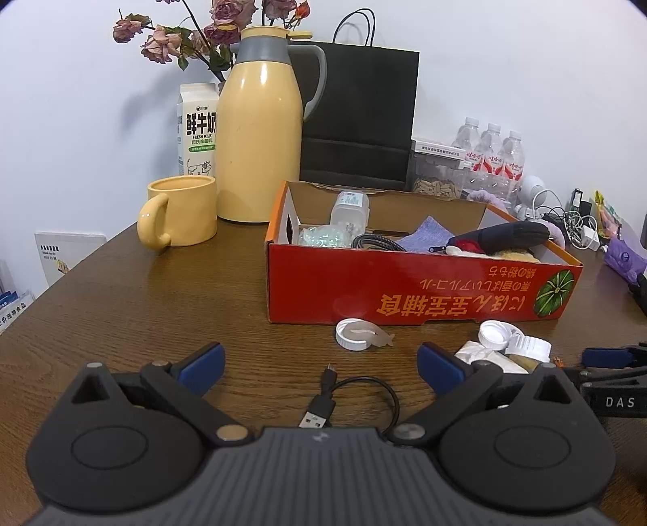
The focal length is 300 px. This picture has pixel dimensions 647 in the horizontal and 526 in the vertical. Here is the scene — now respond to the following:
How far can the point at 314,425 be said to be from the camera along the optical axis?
149 millimetres

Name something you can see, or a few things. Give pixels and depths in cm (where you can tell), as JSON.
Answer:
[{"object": "short black USB cable", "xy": [322, 406]}, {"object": "red cardboard box", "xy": [404, 283], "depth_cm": 22.5}, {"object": "cluttered wooden desk", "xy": [121, 291], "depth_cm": 25.9}]

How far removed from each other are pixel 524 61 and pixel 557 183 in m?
0.346

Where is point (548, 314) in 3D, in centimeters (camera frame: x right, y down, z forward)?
(24.9, 4.9, 26.1)

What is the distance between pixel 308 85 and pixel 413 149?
0.753 ft

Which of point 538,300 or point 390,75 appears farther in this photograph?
point 390,75

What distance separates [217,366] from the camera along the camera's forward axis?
0.127 m

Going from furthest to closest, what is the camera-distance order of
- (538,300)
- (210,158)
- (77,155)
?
1. (77,155)
2. (210,158)
3. (538,300)

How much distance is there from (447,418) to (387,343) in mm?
165

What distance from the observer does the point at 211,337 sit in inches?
8.64

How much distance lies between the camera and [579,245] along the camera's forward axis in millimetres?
561

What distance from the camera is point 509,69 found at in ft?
1.657

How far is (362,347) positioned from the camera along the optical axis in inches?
8.57

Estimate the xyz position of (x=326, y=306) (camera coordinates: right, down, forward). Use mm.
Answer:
(4, 28, 233)

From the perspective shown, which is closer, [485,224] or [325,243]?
[325,243]

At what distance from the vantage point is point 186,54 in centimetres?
40.5

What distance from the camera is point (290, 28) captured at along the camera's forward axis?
35.1 centimetres

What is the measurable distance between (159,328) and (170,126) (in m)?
0.607
